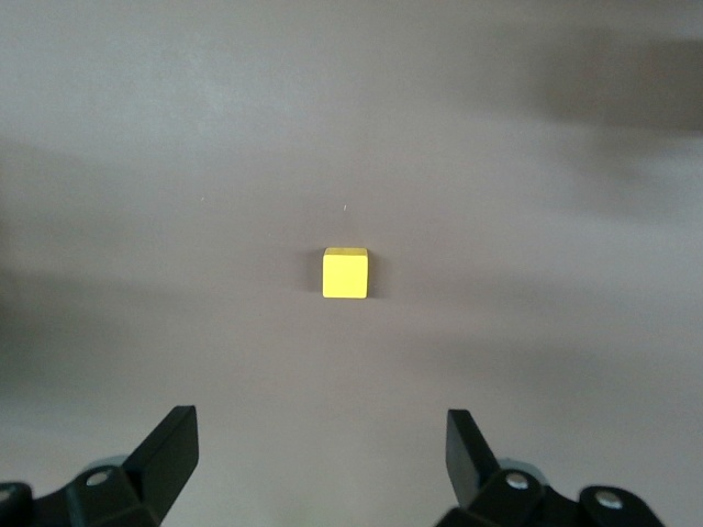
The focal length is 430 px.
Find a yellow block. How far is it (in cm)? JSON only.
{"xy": [345, 264], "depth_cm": 47.5}
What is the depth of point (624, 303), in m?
0.516
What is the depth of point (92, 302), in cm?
55.2
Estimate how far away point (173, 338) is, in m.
0.557
